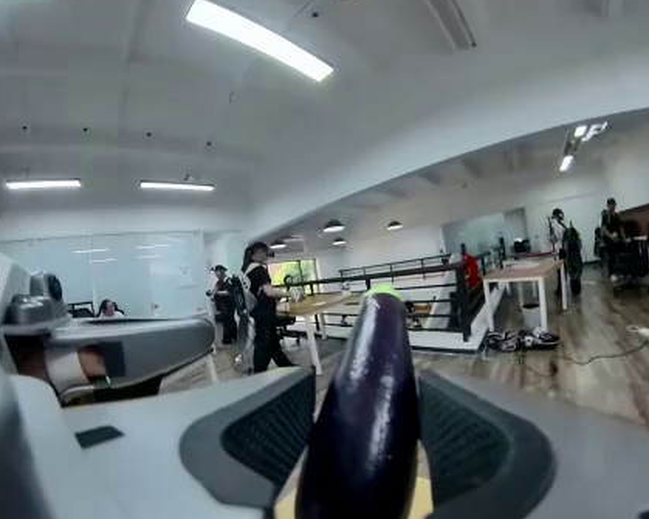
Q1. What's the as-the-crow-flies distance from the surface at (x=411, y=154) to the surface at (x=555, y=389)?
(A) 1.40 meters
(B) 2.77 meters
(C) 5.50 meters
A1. B

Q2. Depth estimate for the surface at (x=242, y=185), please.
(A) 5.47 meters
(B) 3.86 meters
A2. A

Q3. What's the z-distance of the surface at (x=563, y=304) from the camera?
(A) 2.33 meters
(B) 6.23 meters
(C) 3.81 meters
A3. A

